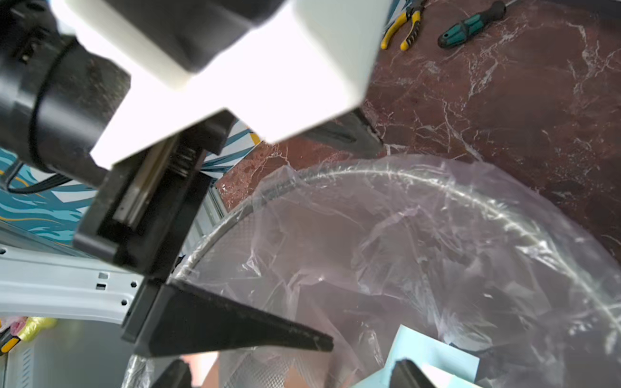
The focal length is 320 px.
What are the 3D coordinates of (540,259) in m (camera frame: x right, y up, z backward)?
(0.086, -0.023, -0.127)

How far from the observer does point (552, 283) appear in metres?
0.13

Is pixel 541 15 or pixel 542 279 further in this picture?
pixel 541 15

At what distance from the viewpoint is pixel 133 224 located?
10.4cm

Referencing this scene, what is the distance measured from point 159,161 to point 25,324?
2.535ft

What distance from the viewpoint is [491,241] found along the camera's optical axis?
0.15 meters

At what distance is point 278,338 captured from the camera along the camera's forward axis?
0.12 meters

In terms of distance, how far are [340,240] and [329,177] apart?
48mm

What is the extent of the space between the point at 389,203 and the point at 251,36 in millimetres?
148

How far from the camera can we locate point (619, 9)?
25.9 cm

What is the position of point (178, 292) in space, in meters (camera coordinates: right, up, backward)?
(-0.041, -0.028, -0.096)

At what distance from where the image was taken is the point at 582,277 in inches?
4.58

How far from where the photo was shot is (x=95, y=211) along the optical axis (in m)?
0.09

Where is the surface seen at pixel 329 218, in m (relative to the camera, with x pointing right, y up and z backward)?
(0.011, -0.014, -0.202)

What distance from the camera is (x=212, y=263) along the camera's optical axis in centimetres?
20.4

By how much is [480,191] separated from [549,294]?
0.143 ft

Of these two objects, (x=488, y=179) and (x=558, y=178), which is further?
(x=558, y=178)

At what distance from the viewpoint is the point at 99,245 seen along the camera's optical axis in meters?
0.09

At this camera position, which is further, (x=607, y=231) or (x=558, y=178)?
(x=558, y=178)

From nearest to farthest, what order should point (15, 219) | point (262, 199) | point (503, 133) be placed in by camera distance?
point (262, 199)
point (503, 133)
point (15, 219)

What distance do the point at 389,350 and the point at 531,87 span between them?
0.38 meters

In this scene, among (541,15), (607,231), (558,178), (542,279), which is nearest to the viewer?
(542,279)

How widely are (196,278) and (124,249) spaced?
101 millimetres
